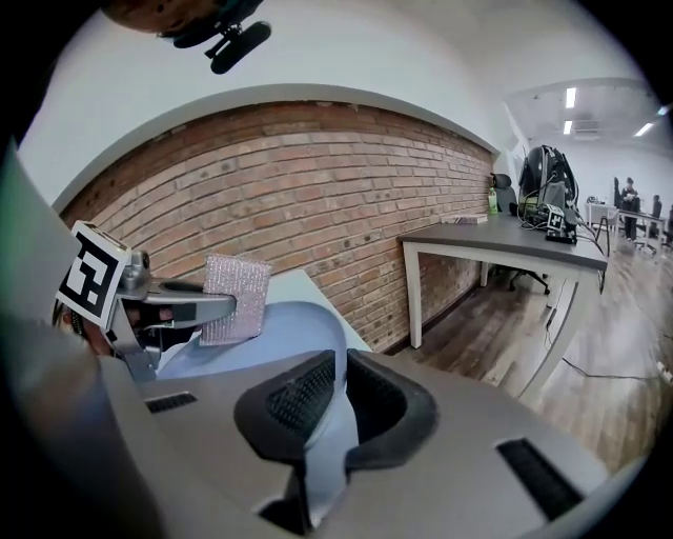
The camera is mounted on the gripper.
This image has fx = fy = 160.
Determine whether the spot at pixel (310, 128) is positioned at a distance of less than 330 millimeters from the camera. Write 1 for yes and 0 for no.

0

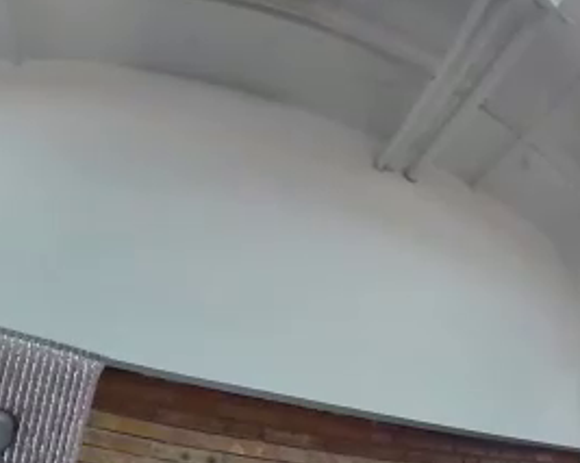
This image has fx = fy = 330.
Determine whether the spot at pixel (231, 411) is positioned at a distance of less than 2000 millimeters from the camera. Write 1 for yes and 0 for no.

1

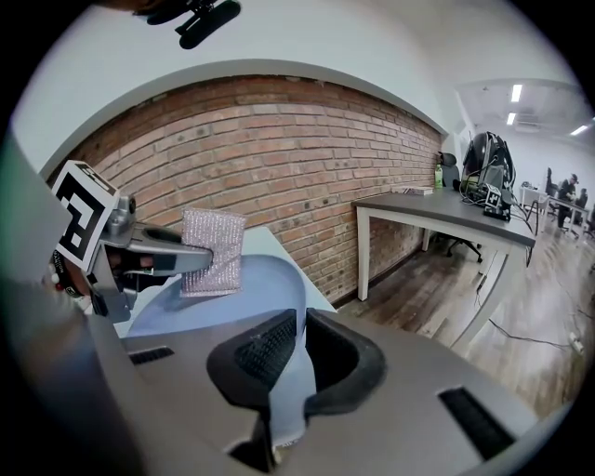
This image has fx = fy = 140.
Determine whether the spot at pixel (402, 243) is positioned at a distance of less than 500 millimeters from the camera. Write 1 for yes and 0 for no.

0

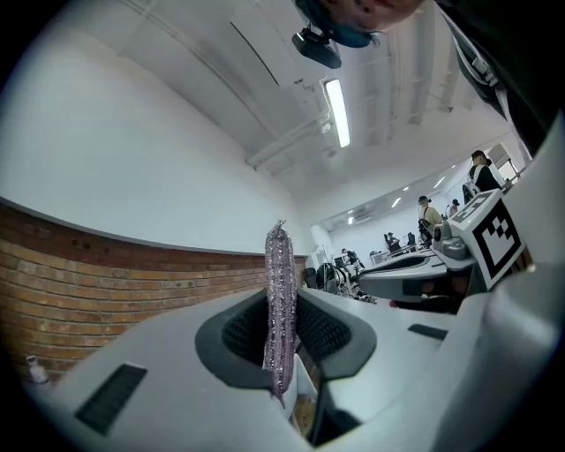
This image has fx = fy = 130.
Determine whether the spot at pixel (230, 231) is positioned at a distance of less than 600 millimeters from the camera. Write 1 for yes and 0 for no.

0

